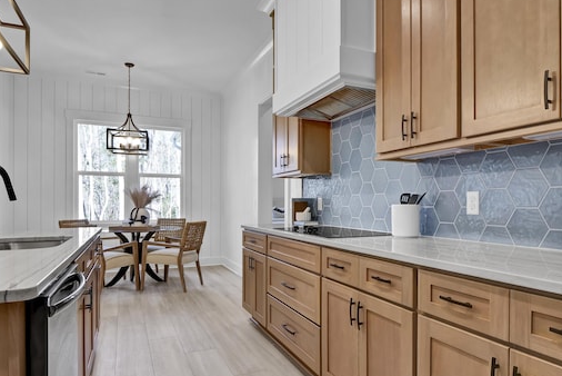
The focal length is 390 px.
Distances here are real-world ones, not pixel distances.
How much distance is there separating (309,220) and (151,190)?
149 inches

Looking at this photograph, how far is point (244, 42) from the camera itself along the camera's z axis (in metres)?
4.67

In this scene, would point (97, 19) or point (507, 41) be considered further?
point (97, 19)

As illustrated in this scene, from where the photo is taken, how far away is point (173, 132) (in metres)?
6.70

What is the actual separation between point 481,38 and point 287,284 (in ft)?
6.10

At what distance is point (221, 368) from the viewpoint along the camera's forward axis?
2.58 meters

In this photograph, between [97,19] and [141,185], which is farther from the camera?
[141,185]

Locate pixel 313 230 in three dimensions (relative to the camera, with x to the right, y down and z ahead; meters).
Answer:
(0.24, 0.31, 2.74)

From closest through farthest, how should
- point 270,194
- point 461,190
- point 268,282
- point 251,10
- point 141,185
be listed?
point 461,190 → point 268,282 → point 251,10 → point 270,194 → point 141,185

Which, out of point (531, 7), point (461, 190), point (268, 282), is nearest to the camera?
point (531, 7)

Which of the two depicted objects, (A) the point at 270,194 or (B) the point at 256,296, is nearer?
(B) the point at 256,296

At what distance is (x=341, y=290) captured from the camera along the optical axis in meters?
1.98

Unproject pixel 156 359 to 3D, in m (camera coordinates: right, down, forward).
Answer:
(-0.88, 1.22, 2.77)

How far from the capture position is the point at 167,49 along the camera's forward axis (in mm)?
4874

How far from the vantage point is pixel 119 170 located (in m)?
6.36

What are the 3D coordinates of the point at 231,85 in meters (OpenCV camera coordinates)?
(-0.76, -1.60, 6.19)

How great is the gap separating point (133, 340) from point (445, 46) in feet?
9.98

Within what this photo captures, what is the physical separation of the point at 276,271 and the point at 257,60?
10.4 ft

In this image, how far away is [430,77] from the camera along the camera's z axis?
1823 millimetres

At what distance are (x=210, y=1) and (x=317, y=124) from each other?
1.61 m

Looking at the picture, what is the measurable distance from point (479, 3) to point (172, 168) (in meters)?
5.74

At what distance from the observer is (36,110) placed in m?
5.91

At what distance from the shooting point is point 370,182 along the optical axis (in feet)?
9.03
